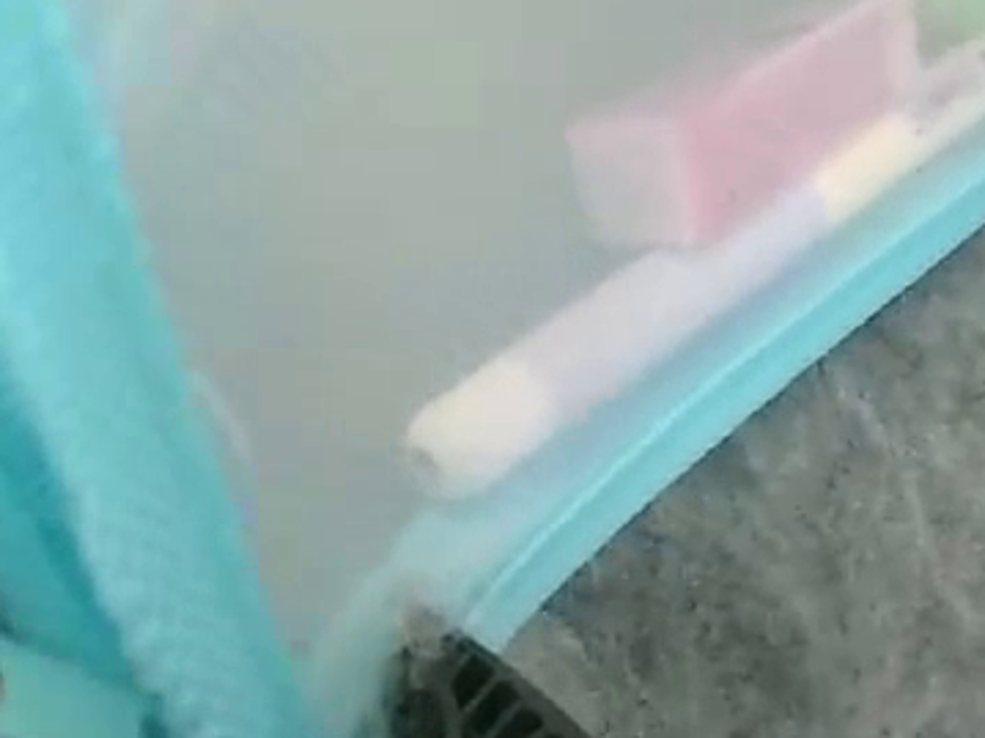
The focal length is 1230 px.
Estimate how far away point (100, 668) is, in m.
0.100
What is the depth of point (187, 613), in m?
0.099
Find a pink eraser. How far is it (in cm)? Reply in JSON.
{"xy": [679, 163], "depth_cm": 17.1}
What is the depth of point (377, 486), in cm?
16.4
